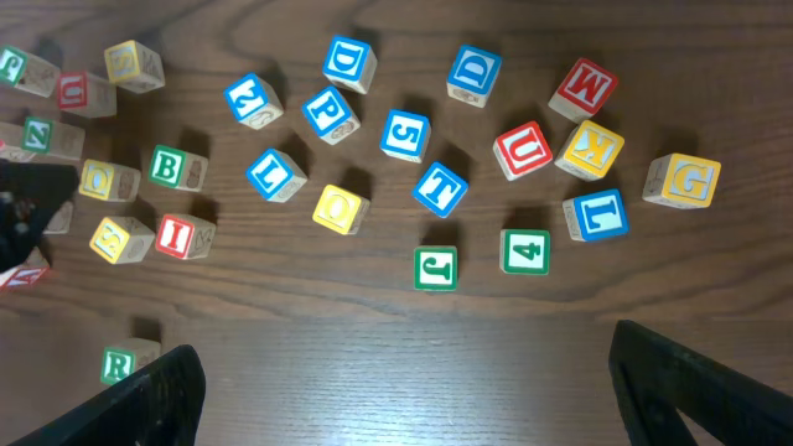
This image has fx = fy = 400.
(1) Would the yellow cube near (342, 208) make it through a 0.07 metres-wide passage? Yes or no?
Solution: yes
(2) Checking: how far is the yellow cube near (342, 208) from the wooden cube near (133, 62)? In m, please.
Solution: 0.218
